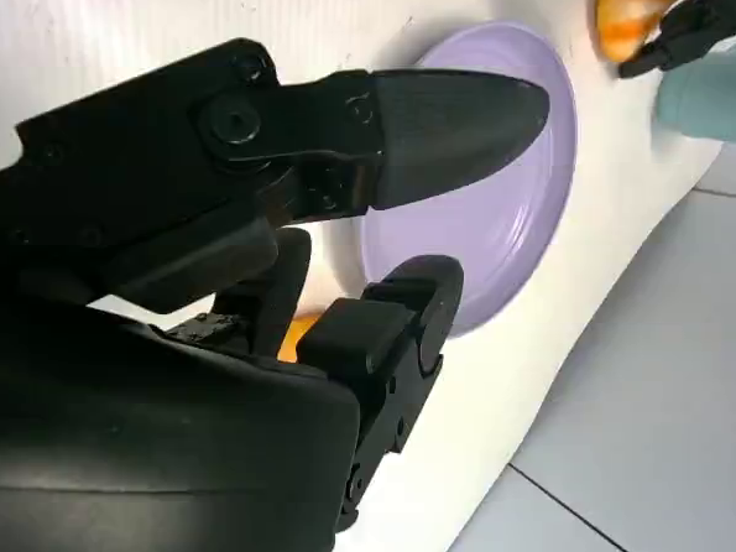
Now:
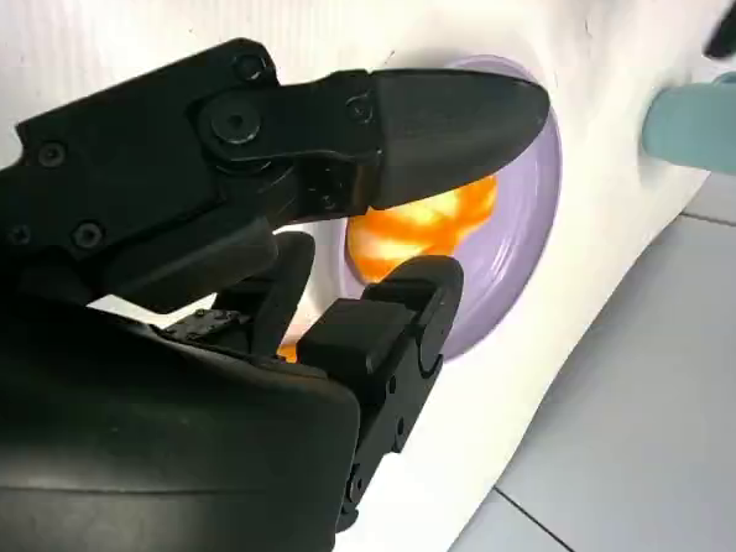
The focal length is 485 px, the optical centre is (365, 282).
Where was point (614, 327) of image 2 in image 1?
[626, 304]
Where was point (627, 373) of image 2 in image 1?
[640, 349]
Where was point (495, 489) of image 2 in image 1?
[510, 466]
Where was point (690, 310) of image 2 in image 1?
[704, 285]
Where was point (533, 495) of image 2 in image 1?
[546, 472]
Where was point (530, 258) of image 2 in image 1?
[545, 232]
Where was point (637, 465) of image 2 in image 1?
[651, 441]
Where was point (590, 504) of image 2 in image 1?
[604, 479]
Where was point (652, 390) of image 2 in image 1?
[665, 366]
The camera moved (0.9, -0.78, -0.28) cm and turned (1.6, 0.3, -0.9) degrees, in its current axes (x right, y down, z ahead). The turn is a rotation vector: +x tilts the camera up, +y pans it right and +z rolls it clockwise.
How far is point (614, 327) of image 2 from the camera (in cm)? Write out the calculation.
Same point in image 1: (626, 304)
Lens distortion: small
Without the rotation = (626, 304) rotated by (-1.6, -0.3, 0.9) degrees = (623, 322)
Disparity in x = 623 - 614 = 9 px, too small to triangulate
Depth ≈ 59.2 cm
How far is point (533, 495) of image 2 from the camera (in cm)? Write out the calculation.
Same point in image 1: (546, 472)
Lens distortion: small
Without the rotation = (546, 472) rotated by (-1.6, -0.3, 0.9) degrees = (542, 490)
Disparity in x = 542 - 533 = 9 px, too small to triangulate
Depth ≈ 53.8 cm
